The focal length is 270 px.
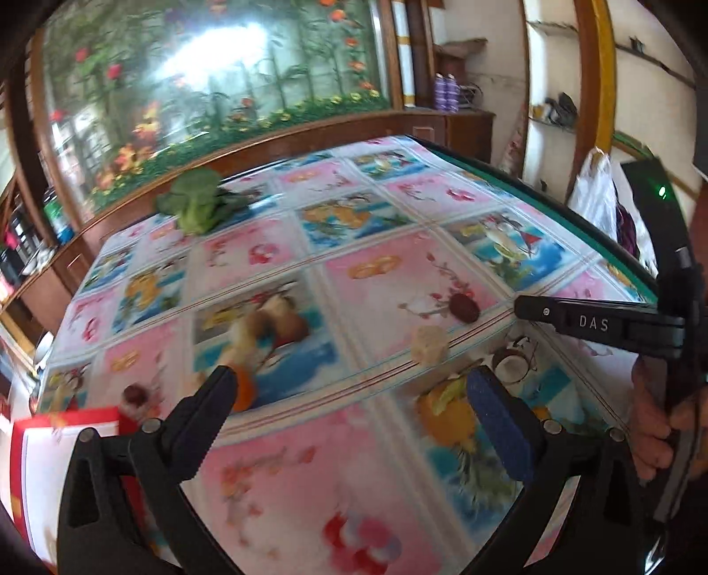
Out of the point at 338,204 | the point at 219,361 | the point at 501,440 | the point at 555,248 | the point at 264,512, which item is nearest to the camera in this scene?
the point at 501,440

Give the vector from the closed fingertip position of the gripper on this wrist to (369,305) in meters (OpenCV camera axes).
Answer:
(0.015, -0.024, 0.095)

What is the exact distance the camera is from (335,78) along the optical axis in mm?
1038

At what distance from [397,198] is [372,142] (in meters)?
0.27

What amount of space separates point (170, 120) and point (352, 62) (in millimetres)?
912

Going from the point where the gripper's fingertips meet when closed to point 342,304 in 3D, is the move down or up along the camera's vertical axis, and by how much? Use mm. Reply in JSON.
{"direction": "up", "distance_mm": 24}

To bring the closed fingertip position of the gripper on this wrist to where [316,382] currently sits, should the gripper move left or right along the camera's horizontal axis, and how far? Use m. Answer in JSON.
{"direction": "left", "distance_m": 0.024}

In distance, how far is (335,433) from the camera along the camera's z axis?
152 mm

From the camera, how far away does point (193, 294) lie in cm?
26.6

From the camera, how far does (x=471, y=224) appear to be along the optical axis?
296 millimetres

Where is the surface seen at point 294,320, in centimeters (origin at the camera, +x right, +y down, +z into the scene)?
(-4.2, 2.2, 19.9)

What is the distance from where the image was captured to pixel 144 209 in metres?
0.94

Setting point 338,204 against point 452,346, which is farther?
point 338,204

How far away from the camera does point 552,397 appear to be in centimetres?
13.9

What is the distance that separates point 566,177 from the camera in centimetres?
91.9

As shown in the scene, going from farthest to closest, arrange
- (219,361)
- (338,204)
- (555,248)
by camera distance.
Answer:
(338,204) → (555,248) → (219,361)

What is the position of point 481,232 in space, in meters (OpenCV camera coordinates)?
(0.150, -0.068, 0.283)

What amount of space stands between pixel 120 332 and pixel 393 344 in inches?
12.16

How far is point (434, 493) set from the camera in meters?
0.12

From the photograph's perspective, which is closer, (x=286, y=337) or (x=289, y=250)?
(x=286, y=337)

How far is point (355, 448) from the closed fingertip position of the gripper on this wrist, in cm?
6.0

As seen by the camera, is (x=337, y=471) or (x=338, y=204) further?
(x=338, y=204)

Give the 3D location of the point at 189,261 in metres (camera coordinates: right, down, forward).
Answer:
(-0.216, -0.040, 0.317)

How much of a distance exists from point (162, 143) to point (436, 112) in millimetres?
1348

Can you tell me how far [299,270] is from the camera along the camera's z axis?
27.0 cm

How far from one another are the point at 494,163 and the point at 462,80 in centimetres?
55.0

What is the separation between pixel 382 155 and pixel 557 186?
111.3cm
